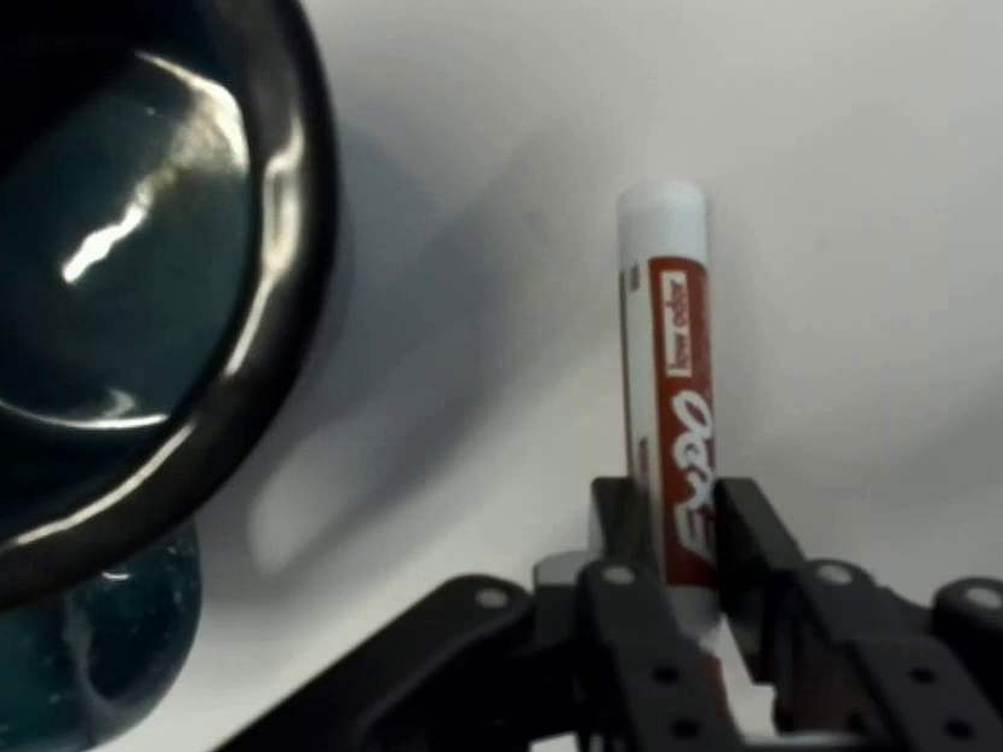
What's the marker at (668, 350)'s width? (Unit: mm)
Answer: 17 mm
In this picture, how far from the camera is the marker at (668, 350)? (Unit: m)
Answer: It's 0.172 m away.
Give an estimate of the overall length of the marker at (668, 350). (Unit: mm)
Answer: Estimated 82 mm.
